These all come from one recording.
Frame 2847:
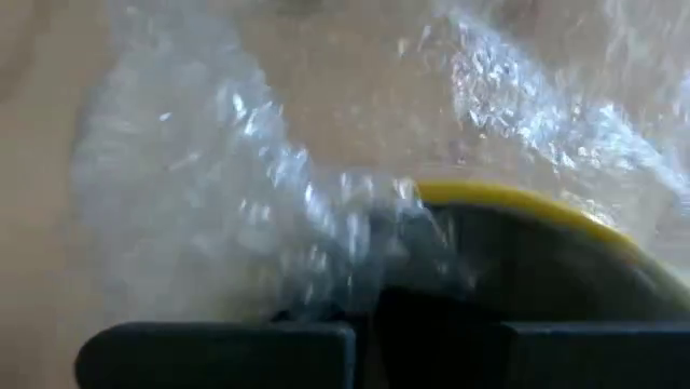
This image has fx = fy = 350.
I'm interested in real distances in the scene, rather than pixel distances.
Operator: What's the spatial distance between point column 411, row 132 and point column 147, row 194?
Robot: 11.4 centimeters.
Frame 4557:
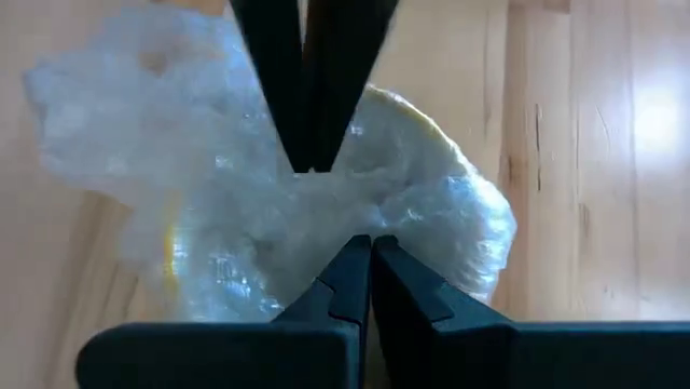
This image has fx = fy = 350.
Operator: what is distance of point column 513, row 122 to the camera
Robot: 17.9 centimeters.
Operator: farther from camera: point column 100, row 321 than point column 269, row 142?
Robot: Yep.
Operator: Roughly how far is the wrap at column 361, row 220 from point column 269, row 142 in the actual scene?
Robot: 4.3 centimeters.
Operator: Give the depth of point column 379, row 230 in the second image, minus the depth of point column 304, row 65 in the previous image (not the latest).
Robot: -4.7 centimeters.
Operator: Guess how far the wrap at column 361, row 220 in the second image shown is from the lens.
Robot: 11.0 centimeters.
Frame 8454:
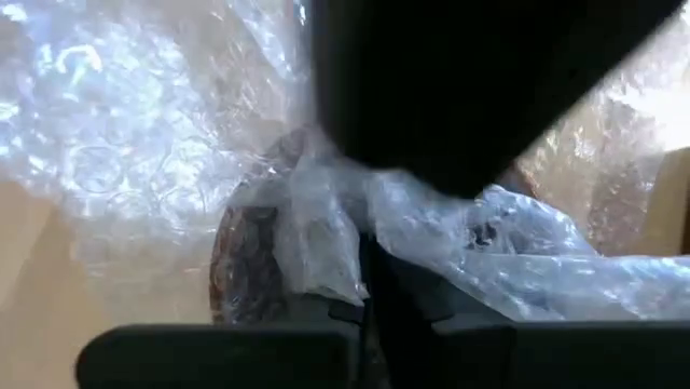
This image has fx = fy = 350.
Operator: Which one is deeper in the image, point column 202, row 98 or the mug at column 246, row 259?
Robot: Point column 202, row 98.
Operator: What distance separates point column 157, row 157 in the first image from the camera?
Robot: 14.7 centimeters.
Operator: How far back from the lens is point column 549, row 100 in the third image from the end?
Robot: 15.3 centimeters.
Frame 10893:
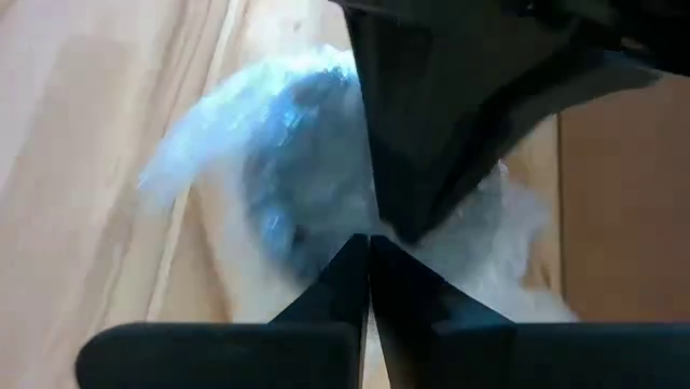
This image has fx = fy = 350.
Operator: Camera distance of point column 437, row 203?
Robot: 11.4 centimeters.
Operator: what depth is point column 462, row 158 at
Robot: 10.2 centimeters.
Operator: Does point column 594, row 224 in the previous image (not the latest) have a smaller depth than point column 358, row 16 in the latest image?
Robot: Nope.
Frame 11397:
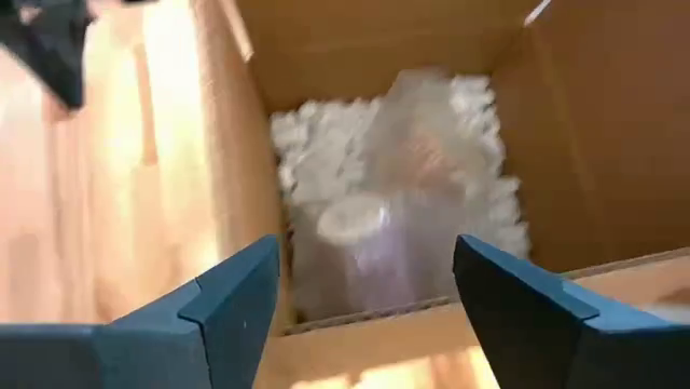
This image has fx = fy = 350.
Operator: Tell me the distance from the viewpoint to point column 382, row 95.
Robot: 41.8 centimeters.
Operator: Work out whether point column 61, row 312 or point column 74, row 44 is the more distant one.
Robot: Point column 61, row 312.
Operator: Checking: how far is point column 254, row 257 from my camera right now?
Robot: 8.6 centimeters.
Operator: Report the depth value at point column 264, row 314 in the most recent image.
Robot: 9.0 centimeters.
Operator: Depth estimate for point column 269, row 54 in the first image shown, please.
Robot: 15.5 centimeters.
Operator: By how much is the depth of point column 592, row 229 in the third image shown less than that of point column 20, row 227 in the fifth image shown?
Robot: 22.9 centimeters.
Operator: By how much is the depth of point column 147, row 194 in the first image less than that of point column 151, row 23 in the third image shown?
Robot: 2.6 centimeters.
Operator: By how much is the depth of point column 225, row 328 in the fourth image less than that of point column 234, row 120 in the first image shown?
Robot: 11.3 centimeters.
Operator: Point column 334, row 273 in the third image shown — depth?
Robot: 7.6 centimeters.
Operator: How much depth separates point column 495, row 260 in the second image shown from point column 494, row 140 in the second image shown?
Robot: 7.7 centimeters.
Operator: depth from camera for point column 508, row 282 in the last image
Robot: 7.8 centimeters.
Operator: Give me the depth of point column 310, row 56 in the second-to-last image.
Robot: 20.8 centimeters.
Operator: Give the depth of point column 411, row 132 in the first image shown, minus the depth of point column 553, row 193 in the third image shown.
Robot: -3.0 centimeters.
